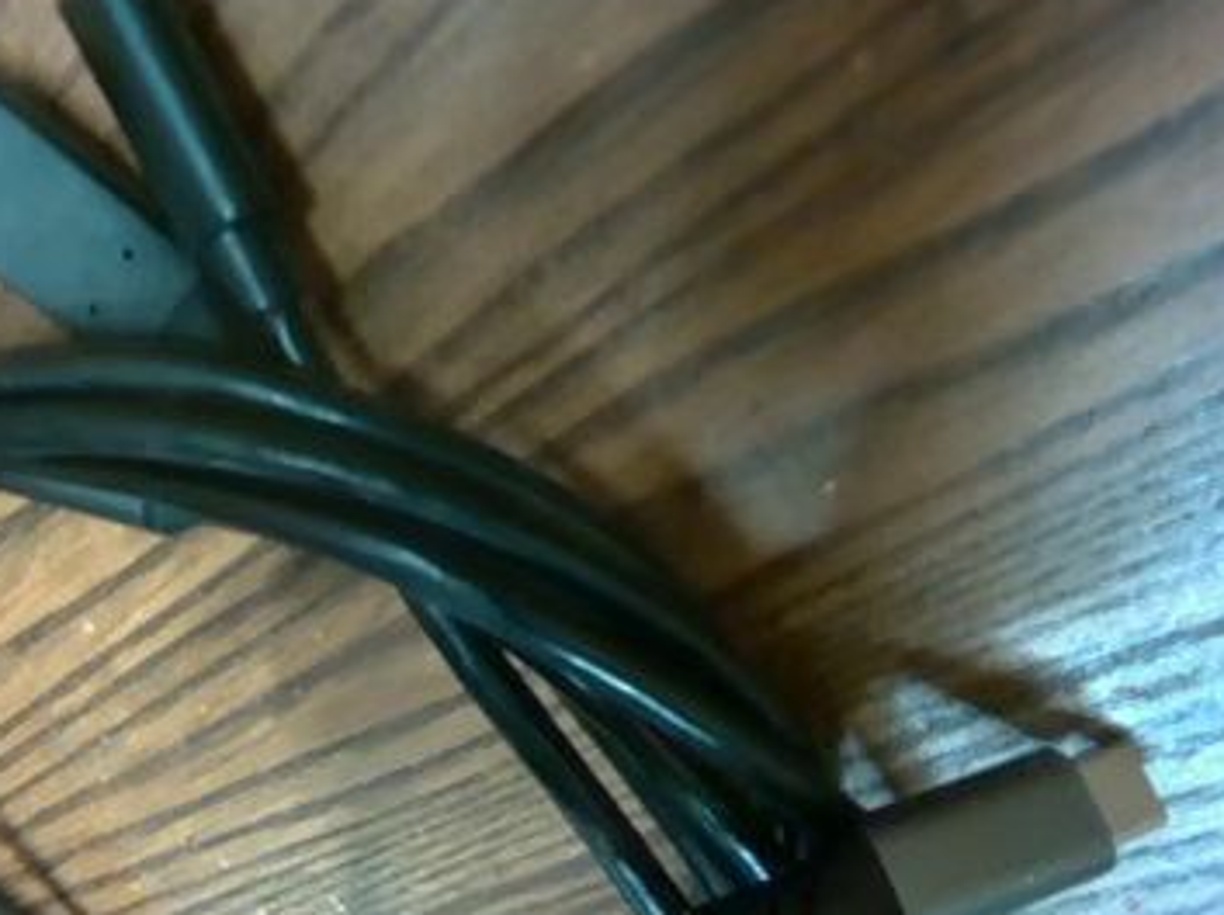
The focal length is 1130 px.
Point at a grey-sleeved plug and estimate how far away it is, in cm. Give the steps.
Pixel: (1007, 837)
Endpoints: (995, 767), (1042, 897)
Size in pixels = √((1042 − 995)² + (897 − 767)²) = 138 px
Physical size ≈ 1.1 cm
Distance from the camera = focal length × physical size ÷ size in pixels = 1130 × 1.1 ÷ 138 = 9.0 cm
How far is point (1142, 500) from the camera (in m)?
0.09
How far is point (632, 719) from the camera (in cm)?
9.7
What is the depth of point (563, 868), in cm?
12.9
